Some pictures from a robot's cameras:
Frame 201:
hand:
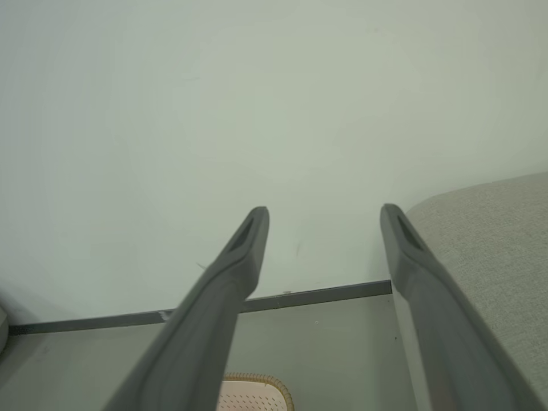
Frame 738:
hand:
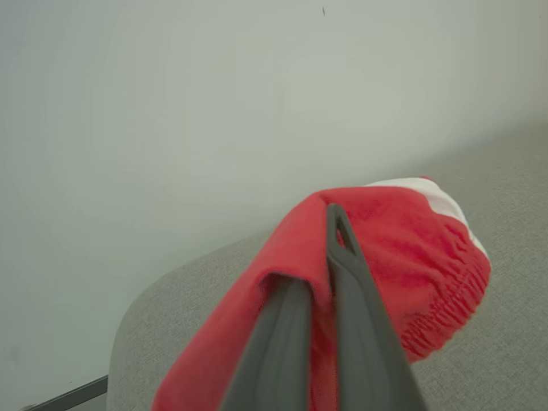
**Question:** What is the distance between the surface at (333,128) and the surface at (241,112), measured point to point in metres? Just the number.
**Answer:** 0.143

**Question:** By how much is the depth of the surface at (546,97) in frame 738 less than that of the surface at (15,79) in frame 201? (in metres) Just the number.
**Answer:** 0.099

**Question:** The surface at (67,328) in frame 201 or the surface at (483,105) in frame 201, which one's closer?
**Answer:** surface at (483,105) in frame 201

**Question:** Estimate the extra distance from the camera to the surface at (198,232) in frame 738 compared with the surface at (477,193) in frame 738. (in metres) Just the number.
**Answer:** 0.218

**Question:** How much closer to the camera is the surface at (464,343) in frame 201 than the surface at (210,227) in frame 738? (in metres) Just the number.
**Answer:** 0.429

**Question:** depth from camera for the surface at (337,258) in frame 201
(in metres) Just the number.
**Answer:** 0.677

